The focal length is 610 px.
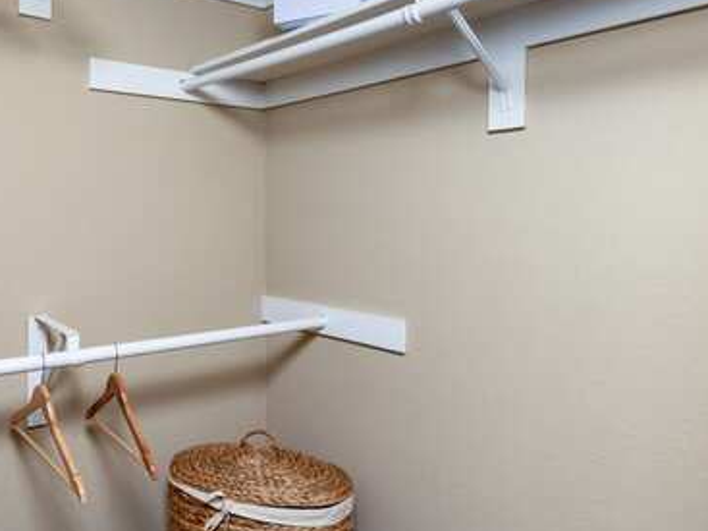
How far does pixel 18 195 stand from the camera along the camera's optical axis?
1.32 metres

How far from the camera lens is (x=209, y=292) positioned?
1.72m

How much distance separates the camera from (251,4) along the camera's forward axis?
1754mm

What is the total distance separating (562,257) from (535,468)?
0.42 m

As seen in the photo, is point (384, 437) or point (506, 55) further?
point (384, 437)

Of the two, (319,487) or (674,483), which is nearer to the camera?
(674,483)

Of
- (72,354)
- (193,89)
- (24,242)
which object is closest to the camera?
(72,354)

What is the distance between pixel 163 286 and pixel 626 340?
109 centimetres

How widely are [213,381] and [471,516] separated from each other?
2.51 ft

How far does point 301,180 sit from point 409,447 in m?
0.76

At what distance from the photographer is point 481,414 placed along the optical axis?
53.7 inches

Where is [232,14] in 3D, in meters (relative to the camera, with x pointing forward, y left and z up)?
(1.72, 0.36, 0.73)

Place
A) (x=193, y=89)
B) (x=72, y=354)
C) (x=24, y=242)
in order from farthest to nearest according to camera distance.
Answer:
(x=193, y=89) > (x=24, y=242) > (x=72, y=354)

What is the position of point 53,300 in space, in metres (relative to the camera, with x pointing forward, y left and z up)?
(1.39, 0.74, -0.09)

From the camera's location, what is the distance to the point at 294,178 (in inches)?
69.0

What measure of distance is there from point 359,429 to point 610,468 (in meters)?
0.60

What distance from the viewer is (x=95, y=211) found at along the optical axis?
1.46m

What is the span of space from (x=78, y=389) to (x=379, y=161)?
0.95 meters

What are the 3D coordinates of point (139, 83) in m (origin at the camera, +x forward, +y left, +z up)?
(1.52, 0.56, 0.48)

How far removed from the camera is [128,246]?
5.04ft

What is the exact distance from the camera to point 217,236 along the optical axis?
1731 mm

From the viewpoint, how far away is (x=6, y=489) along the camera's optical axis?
1.33 m

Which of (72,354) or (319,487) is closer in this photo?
(72,354)
